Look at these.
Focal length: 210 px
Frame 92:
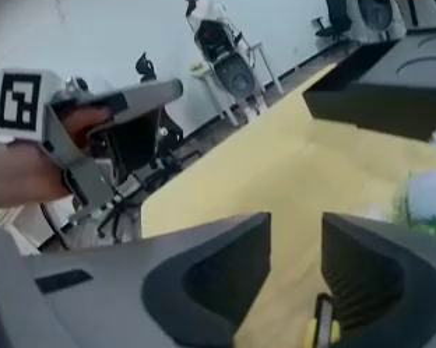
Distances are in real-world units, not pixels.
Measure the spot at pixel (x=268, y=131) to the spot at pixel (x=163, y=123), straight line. About 1638 millimetres
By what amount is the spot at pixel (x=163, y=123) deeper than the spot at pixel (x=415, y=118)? About 1735 millimetres
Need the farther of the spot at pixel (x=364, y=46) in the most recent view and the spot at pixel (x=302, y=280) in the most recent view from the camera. The spot at pixel (x=364, y=46) in the most recent view
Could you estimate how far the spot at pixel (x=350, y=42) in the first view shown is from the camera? About 2501 millimetres
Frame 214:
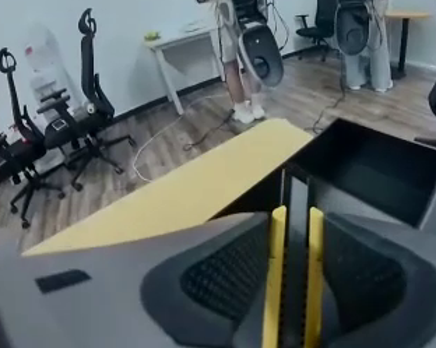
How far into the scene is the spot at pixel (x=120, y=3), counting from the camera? About 1766 millimetres
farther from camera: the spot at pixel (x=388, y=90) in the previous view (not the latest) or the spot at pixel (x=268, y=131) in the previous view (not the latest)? The spot at pixel (x=268, y=131) in the previous view (not the latest)
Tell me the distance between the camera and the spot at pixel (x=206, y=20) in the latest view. About 2001 millimetres
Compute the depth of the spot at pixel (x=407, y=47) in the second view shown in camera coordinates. About 1533 millimetres
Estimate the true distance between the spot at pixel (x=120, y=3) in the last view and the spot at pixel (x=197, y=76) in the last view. About 1182 millimetres
